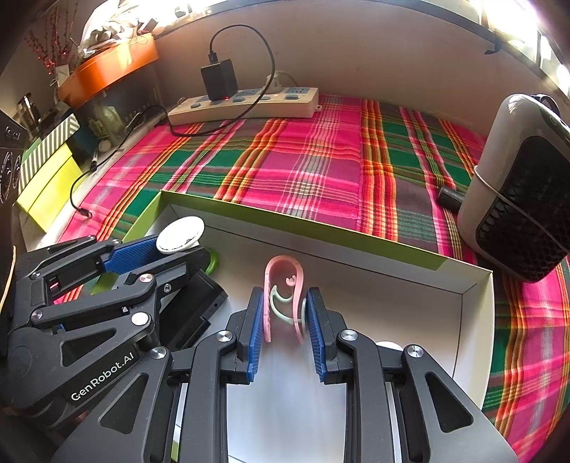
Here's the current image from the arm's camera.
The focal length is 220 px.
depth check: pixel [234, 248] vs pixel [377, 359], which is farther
Pixel [234, 248].
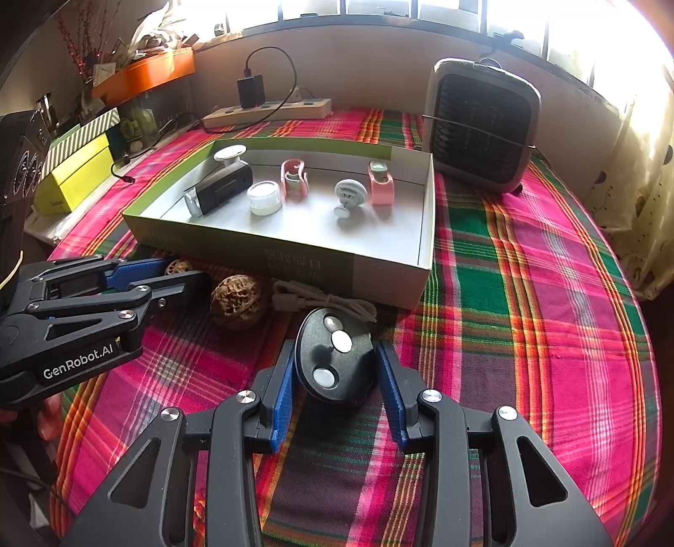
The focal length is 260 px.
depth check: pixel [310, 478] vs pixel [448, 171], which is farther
Pixel [448, 171].
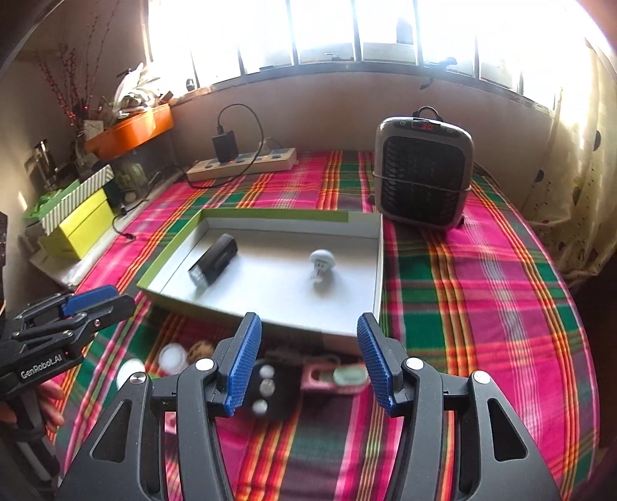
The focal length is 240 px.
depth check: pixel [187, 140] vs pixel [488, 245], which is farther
Pixel [187, 140].
